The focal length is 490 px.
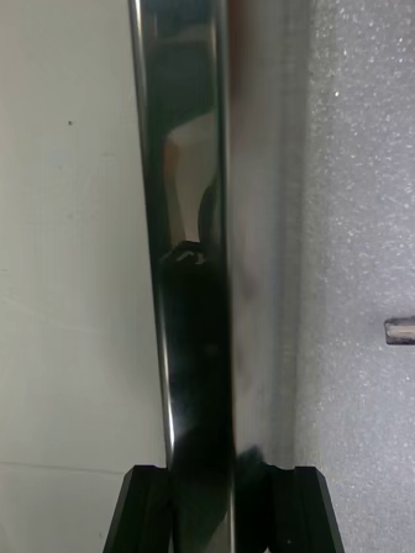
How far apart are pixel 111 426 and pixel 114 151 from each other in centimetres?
6.6

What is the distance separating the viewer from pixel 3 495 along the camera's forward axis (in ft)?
0.465

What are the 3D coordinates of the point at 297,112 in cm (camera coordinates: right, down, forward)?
(1.5, -2.7, 7.9)

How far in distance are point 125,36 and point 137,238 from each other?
3.7 cm

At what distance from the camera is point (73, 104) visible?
8.7 centimetres

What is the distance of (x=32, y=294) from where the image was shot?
0.108m

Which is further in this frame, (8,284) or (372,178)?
(8,284)

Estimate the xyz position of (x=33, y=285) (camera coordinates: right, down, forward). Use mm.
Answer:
(-37, 2, 107)

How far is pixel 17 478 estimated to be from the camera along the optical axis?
5.37 inches

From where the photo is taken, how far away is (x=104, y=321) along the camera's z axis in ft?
0.349

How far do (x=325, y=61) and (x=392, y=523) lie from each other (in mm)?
99

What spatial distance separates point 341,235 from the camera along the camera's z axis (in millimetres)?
84

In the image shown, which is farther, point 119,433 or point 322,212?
point 119,433

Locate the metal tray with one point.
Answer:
[176, 98]

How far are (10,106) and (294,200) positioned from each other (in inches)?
2.18

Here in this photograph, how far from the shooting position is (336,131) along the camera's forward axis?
78 millimetres

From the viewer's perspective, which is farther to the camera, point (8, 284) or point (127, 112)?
point (8, 284)

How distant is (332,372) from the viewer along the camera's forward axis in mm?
97
